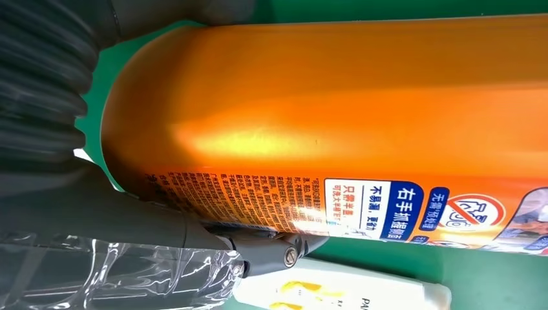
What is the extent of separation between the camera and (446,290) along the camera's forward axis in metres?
0.210
